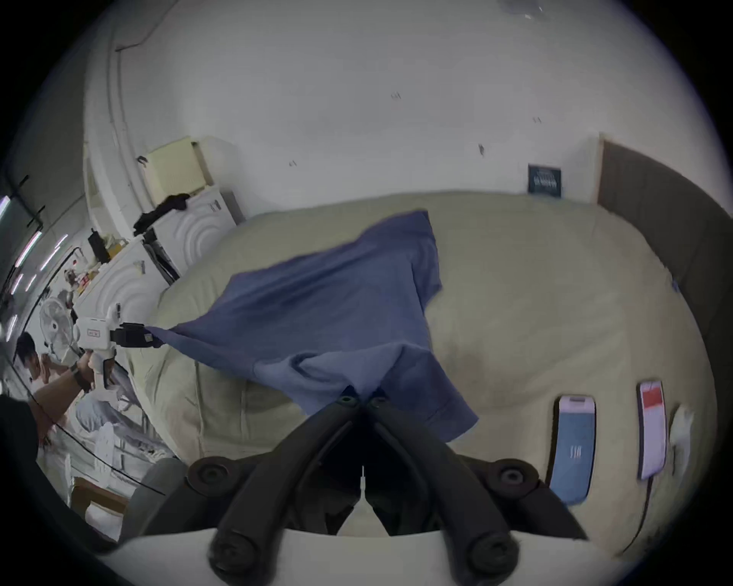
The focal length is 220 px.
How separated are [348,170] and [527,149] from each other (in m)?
0.860

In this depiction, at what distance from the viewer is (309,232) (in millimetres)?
762

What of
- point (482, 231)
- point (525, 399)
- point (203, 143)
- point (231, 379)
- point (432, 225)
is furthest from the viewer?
point (203, 143)

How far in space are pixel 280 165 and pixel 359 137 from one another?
51.6 centimetres

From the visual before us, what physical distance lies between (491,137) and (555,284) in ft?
2.423

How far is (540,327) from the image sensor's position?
10.78 inches

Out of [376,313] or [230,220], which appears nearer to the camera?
[376,313]

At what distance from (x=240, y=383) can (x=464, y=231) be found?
63.0 cm

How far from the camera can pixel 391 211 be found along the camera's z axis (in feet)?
2.463

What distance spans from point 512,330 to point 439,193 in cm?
71.7

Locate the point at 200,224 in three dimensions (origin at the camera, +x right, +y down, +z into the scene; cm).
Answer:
(-104.6, -43.3, 106.2)

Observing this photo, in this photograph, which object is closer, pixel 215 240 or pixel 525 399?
pixel 525 399

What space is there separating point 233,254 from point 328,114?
0.797 metres

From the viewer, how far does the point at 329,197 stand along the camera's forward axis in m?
1.120

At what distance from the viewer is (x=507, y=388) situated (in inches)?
9.09

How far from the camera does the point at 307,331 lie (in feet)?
1.197

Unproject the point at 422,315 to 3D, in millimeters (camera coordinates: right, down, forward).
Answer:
(91, 36, 349)

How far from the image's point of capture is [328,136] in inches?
34.68

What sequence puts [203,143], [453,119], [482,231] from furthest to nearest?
[203,143] > [453,119] > [482,231]

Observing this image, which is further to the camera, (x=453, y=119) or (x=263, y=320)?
(x=453, y=119)

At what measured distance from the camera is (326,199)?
44.71 inches

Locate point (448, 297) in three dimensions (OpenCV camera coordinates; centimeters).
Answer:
(14.8, 0.7, 37.4)

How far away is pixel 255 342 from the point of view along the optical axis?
0.363m
